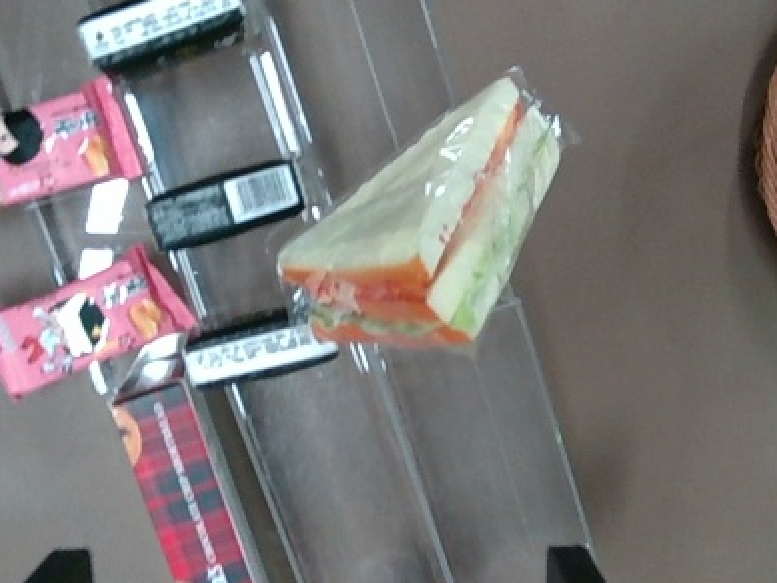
[request] From the image, estimate how long the sandwich @ (409, 263) really is. Answer in cm. Just the number.
[reply] 14.5
[request] Depth of the pink packet @ (67, 143) from the viewer, in cm? Just the number.
[reply] 42.8
[request] For the log: distance between the pink packet @ (67, 143) and the sandwich @ (409, 263), in cm? Just the number.
[reply] 25.5
